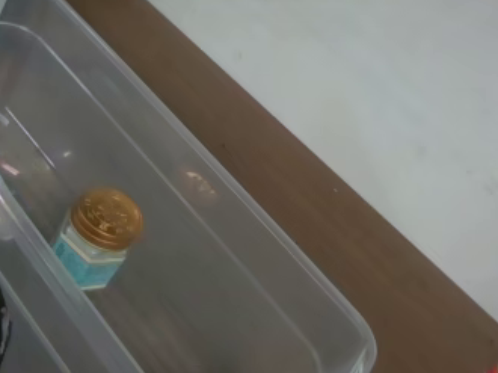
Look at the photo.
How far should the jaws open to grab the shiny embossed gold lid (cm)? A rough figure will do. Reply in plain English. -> Roughly 4 cm.
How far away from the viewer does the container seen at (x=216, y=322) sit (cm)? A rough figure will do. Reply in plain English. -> Looks like 30 cm.
